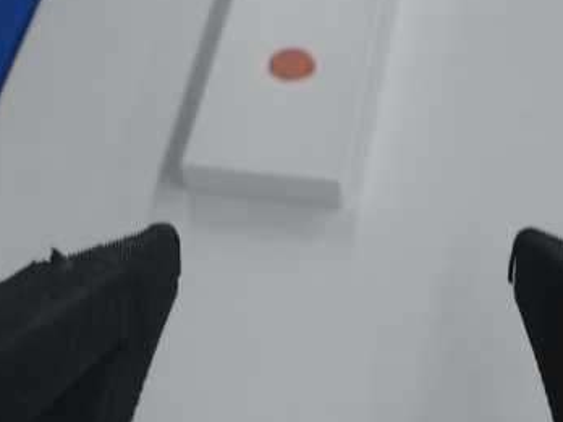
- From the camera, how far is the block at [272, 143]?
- Approximately 0.342 m.
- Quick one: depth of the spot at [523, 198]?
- The camera is 0.342 m from the spot at [523, 198].
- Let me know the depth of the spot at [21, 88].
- 0.391 m or so.
